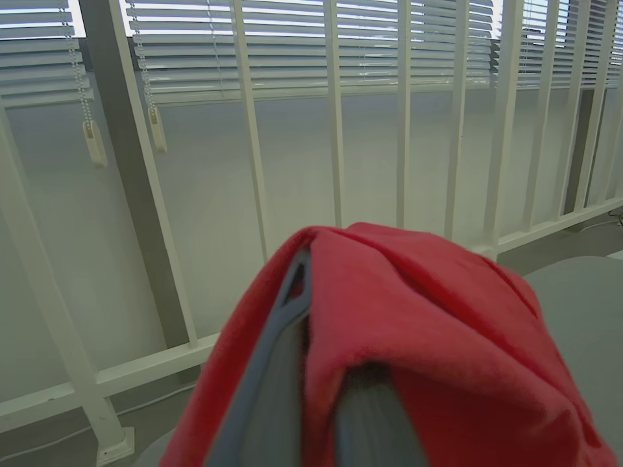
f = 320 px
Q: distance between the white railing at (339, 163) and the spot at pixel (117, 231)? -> 21.6 inches.
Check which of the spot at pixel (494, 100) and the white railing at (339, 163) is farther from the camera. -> The spot at pixel (494, 100).
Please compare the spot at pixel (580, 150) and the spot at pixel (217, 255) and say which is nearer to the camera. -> The spot at pixel (217, 255).
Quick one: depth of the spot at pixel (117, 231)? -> 29.4 inches.
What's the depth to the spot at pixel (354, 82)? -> 28.7 inches.
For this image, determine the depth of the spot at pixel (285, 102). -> 31.8 inches.
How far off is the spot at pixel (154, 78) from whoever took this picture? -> 21.8 inches.
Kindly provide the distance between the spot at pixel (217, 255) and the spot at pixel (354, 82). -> 21.8 inches.
